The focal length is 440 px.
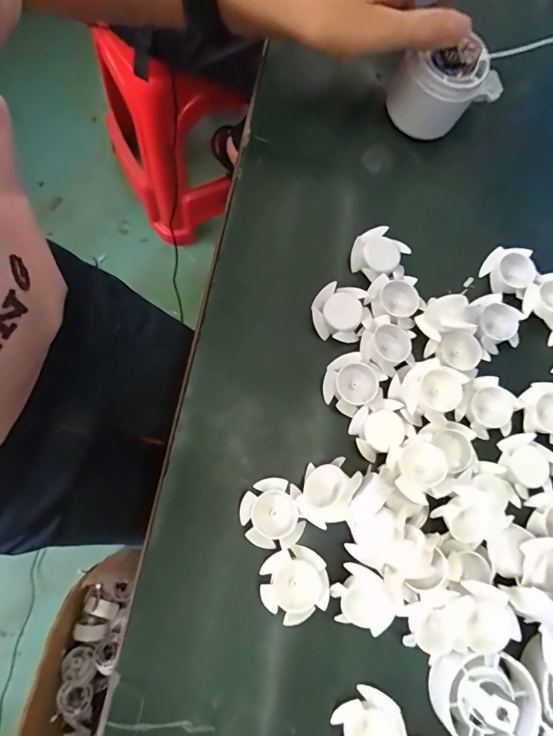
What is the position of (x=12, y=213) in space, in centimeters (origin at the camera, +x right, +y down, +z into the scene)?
(-16.8, -9.9, 28.0)

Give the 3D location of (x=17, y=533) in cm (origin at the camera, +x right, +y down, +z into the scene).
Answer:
(-26.5, 17.0, 44.9)

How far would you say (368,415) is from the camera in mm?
285

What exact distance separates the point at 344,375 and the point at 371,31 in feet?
0.708

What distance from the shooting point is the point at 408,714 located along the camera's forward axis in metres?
0.258

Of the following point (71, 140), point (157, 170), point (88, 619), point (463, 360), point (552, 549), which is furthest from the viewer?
point (71, 140)

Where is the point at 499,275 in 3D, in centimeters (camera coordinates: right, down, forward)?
(16.2, -6.7, 31.8)

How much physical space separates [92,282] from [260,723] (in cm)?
42.8

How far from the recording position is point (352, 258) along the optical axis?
1.030 feet

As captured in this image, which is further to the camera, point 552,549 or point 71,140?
point 71,140

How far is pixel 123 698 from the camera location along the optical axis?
0.247 m

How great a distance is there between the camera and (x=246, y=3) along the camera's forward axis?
0.923 ft

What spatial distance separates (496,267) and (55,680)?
2.881 feet

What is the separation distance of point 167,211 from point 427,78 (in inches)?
30.54

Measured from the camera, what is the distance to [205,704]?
0.252m

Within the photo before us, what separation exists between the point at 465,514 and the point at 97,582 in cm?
64.5

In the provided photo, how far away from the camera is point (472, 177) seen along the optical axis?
0.427 m

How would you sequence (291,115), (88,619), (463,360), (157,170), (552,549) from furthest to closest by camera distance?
(157,170), (88,619), (291,115), (463,360), (552,549)

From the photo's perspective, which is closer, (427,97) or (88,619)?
(427,97)

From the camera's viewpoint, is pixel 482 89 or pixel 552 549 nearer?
pixel 552 549

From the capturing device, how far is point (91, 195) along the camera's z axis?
107.6cm

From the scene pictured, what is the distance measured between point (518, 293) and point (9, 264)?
1.120 ft

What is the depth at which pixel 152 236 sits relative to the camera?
3.572 ft
